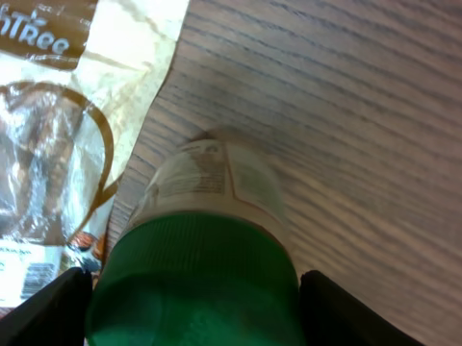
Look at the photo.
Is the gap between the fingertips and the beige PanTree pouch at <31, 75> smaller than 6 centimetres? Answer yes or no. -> no
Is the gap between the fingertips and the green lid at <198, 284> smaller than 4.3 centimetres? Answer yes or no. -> yes
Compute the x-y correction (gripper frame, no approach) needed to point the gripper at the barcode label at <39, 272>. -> left: 9.9 centimetres, down: 6.2 centimetres
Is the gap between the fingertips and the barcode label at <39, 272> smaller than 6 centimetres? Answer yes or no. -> no
